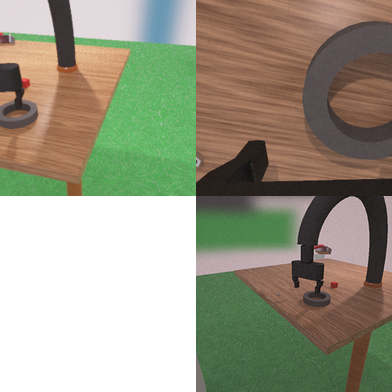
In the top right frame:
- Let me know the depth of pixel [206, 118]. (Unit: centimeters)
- around 22.1cm
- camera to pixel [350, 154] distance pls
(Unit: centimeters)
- around 19.1cm
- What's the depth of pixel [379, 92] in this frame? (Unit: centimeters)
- around 19.0cm
